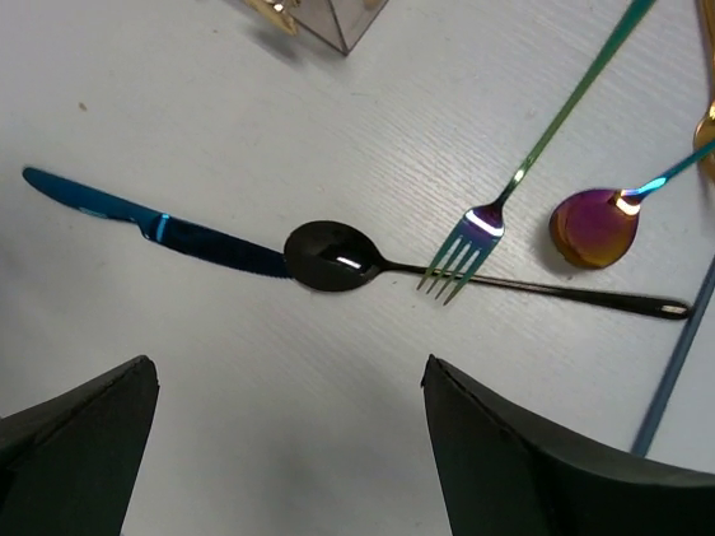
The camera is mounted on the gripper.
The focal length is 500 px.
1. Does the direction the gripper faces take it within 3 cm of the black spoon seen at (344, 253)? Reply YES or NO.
NO.
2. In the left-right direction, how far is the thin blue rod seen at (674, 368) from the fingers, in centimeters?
19.2 cm to the right.
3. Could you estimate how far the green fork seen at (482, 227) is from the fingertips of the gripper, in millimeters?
169 mm.
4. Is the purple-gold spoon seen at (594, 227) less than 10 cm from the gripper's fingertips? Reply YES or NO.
NO.
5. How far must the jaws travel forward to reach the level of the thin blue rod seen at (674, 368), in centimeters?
5.7 cm.
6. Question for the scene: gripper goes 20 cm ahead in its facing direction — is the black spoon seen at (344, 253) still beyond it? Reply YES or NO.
NO.
